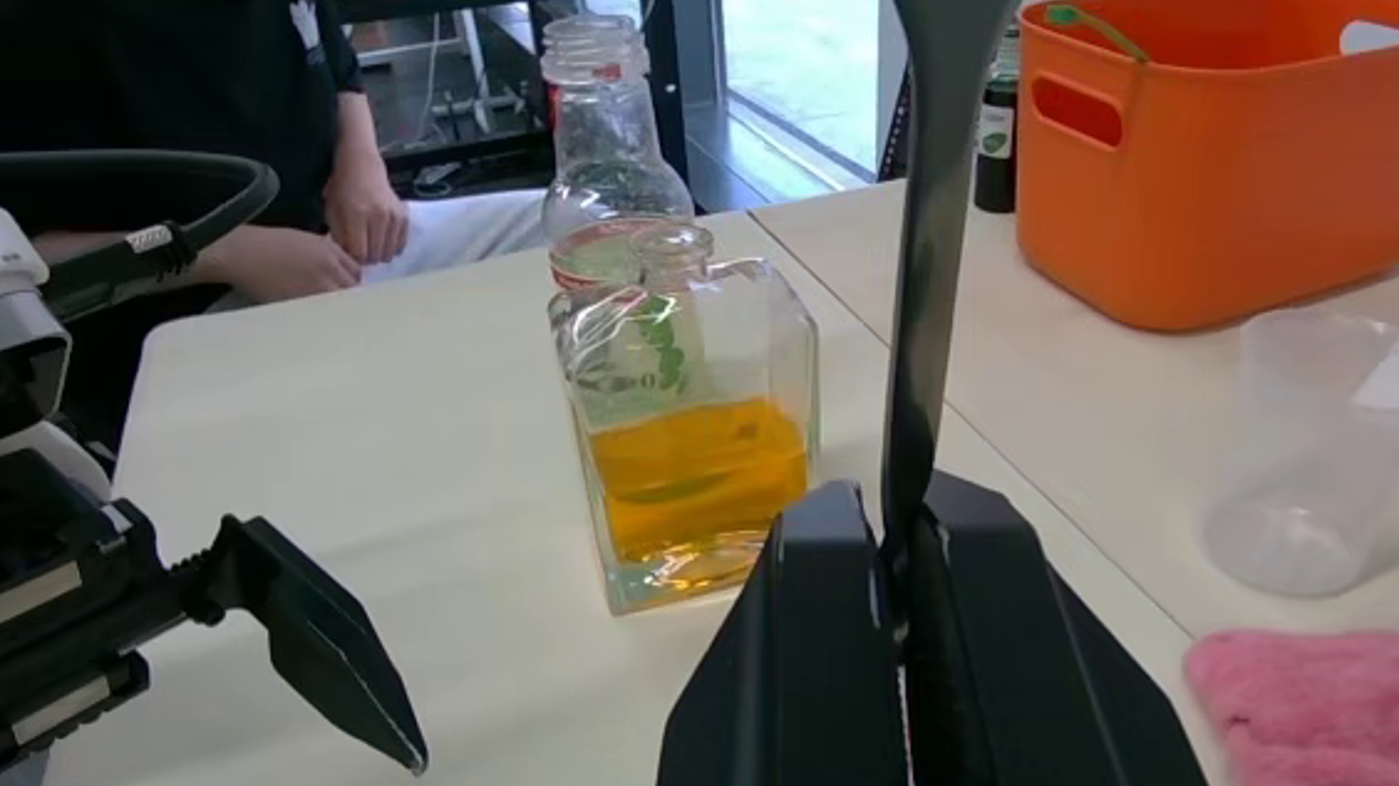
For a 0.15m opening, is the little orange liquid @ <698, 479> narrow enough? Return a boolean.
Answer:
True
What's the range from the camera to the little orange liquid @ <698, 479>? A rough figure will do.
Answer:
Its depth is about 36cm.
